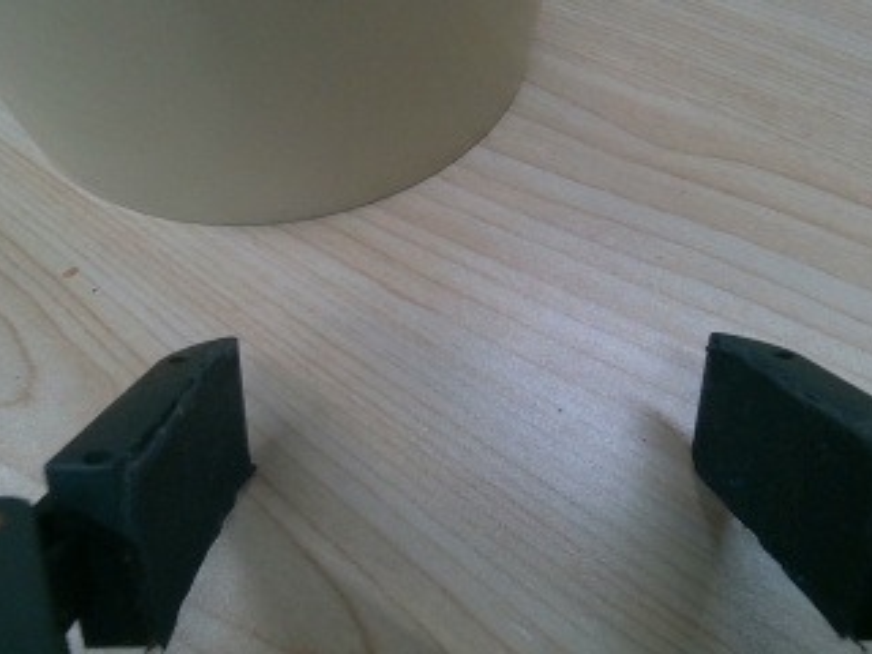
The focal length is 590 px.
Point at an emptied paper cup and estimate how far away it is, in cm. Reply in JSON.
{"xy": [232, 113], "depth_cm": 10.1}
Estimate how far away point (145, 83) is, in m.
0.10
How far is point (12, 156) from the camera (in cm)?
13.8
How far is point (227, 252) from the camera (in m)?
0.12
